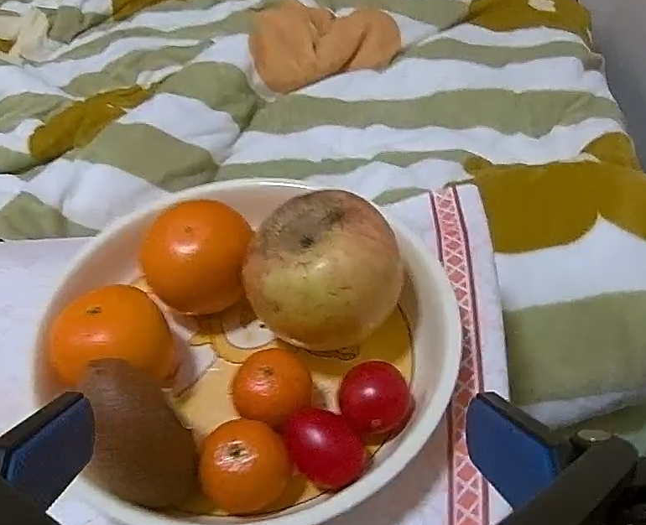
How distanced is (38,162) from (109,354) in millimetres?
589

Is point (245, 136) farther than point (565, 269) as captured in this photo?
Yes

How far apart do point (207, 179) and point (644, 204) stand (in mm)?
464

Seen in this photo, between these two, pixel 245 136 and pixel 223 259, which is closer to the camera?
pixel 223 259

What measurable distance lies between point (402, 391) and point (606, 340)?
0.246 metres

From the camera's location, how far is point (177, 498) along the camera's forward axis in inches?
8.76

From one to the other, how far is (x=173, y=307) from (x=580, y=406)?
0.315m

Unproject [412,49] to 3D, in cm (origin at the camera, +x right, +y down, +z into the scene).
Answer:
(12.7, -29.5, 83.5)

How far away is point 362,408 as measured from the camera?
24.5 cm

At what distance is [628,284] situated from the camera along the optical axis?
0.427 meters

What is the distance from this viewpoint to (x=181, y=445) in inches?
8.65

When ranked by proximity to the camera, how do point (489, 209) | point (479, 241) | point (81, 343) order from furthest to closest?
point (489, 209) > point (479, 241) > point (81, 343)

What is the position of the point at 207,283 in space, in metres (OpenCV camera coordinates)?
(-0.053, 0.009, 0.287)

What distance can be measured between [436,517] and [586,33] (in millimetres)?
922

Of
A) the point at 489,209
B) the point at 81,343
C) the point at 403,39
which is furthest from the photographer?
the point at 403,39

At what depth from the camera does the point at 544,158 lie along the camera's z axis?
0.658 metres

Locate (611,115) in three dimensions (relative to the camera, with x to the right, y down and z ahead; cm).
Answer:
(35.3, -17.6, 69.1)

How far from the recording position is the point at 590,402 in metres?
0.436

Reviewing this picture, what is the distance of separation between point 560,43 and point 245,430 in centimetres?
78.0

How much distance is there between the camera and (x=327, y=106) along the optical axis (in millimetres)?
780

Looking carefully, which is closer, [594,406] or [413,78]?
[594,406]

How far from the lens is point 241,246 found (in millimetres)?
292

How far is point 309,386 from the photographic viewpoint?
25.7 centimetres
